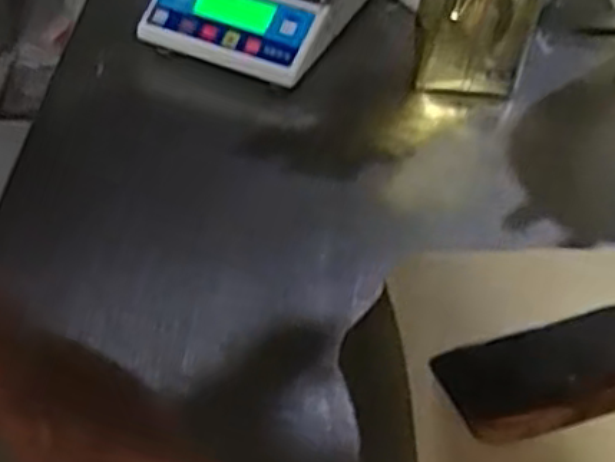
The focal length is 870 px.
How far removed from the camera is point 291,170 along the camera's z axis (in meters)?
0.82

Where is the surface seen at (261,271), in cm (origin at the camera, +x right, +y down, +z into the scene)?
(-4.0, 3.4, 71.7)

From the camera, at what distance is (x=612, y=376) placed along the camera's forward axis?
0.59m

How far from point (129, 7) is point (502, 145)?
404 millimetres

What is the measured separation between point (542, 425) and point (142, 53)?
0.54 m

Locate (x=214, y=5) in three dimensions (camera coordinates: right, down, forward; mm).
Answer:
(-96, -222, 884)

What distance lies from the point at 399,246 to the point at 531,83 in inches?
11.91

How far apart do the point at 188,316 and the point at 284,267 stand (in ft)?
0.31

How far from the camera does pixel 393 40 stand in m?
1.01

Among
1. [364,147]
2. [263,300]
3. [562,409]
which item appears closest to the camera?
[562,409]

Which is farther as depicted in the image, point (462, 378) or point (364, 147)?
point (364, 147)

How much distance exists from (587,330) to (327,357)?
0.17 metres

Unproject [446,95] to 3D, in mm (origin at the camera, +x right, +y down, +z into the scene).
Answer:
(128, -129, 897)

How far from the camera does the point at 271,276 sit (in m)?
0.71

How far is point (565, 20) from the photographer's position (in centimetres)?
103.9

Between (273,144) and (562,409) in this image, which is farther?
(273,144)

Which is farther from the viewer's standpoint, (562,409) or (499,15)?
(499,15)

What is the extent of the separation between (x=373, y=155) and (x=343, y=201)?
64 mm

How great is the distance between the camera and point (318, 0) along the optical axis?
2.797 feet

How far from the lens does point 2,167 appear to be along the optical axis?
1980 mm

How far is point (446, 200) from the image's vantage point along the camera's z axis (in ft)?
2.62

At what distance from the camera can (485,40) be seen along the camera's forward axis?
2.845 feet

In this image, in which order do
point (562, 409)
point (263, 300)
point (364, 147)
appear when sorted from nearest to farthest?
1. point (562, 409)
2. point (263, 300)
3. point (364, 147)
